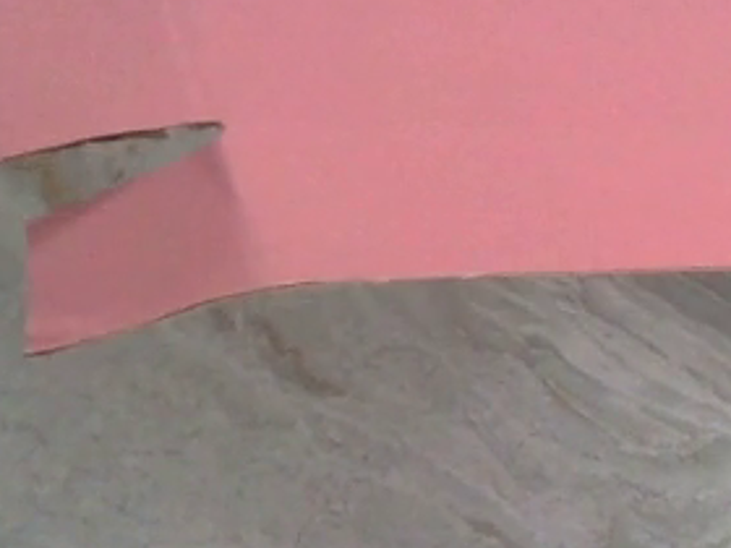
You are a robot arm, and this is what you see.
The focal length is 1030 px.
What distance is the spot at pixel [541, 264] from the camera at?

It's about 15.5 centimeters away.

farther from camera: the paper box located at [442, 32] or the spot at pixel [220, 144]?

The paper box located at [442, 32] is deeper.

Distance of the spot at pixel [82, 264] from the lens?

14.0 centimeters from the camera.

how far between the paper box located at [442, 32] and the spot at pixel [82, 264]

It comes to 7.6 centimeters.

